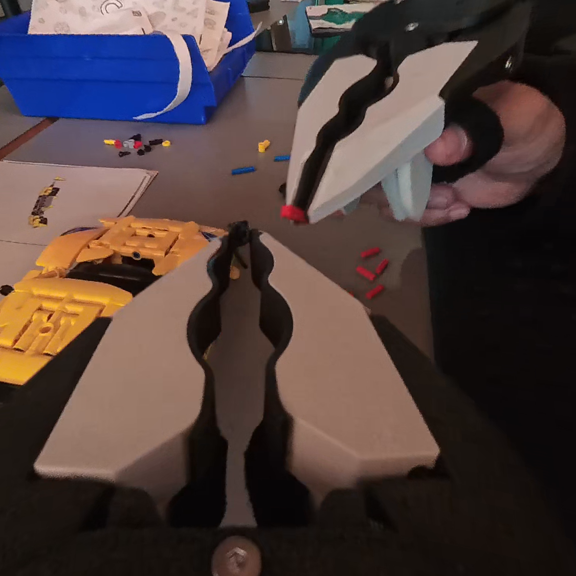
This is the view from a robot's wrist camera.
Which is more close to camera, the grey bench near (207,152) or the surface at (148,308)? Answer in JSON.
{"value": "surface at (148,308)"}
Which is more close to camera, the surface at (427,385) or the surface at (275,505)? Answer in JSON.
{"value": "surface at (427,385)"}
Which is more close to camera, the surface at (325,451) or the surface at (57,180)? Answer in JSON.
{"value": "surface at (325,451)"}
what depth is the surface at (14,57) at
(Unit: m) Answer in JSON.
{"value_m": 0.45}
